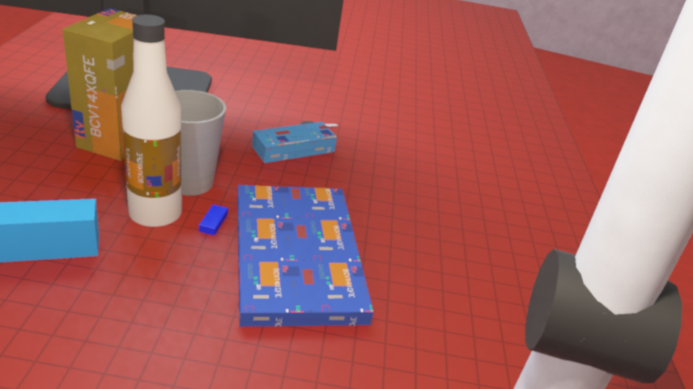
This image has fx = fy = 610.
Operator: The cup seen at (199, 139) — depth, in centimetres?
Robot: 70.0
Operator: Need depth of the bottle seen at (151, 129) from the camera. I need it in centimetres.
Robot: 62.4
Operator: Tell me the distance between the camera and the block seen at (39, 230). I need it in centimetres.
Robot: 60.4
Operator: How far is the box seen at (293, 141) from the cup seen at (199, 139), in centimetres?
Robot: 17.2
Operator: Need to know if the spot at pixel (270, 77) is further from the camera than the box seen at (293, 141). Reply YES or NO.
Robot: YES
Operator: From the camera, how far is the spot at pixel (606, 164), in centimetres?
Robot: 255.4
